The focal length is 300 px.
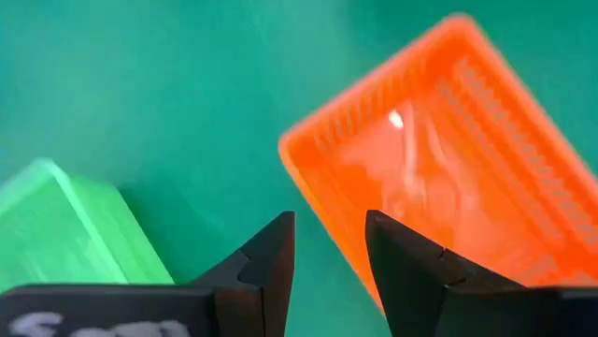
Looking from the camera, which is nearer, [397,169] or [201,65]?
[397,169]

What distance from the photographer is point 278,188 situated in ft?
0.68

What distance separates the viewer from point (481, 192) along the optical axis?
0.18m

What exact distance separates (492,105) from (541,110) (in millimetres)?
37

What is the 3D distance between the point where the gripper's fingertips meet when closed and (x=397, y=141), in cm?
10.6

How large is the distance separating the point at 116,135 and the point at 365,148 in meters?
0.18

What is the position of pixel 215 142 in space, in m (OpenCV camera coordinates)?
(-0.060, -0.020, 0.215)

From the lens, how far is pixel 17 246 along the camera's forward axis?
0.21 metres

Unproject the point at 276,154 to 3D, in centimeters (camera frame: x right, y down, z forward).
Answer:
(-1.7, -1.1, 20.9)

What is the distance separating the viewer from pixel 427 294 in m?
0.06

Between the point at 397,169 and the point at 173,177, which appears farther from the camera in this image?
the point at 173,177

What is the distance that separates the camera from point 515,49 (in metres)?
0.19

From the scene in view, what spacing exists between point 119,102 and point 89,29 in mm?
67

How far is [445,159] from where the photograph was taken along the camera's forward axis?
18.9 cm

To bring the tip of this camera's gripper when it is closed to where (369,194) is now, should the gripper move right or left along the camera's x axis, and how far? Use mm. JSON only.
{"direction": "right", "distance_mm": 34}

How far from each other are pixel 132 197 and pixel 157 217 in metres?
0.03

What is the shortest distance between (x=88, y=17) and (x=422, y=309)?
29.6 centimetres

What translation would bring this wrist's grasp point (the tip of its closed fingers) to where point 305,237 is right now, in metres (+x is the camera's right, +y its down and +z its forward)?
(-0.007, 0.026, 0.095)

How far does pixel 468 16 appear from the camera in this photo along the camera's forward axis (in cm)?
19.3

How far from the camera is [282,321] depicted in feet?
0.27

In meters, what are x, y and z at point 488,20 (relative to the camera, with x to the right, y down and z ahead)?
(0.120, -0.096, 0.191)

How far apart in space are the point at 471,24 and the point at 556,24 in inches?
1.93

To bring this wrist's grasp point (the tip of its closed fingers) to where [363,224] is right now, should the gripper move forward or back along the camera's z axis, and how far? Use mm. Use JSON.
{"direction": "forward", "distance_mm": 85}

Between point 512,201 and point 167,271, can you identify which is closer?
point 512,201

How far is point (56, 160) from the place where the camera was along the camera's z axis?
233 millimetres
